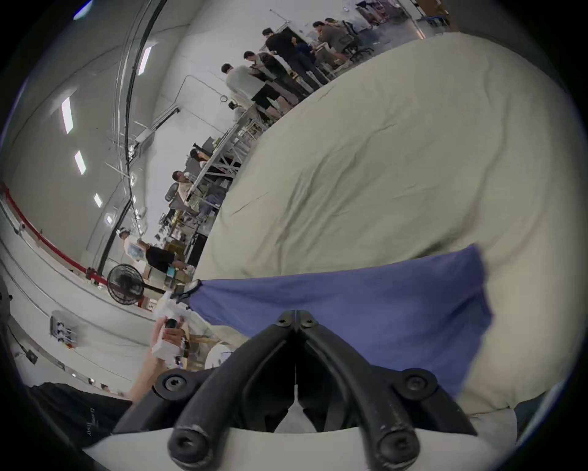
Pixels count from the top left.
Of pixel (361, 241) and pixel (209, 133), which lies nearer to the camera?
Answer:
Pretty sure it's pixel (361, 241).
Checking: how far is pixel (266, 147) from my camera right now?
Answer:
It's roughly 1.03 meters from the lens.
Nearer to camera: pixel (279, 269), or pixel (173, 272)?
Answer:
pixel (279, 269)
